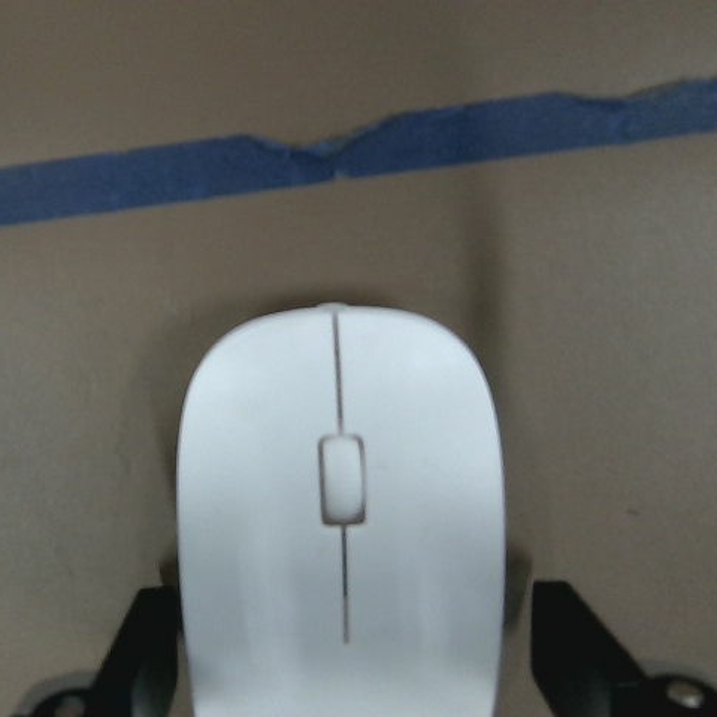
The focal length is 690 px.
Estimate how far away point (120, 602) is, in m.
0.149
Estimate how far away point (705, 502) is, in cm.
14.5
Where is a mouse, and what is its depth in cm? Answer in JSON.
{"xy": [341, 481], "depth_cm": 12.4}
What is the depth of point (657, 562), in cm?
14.9
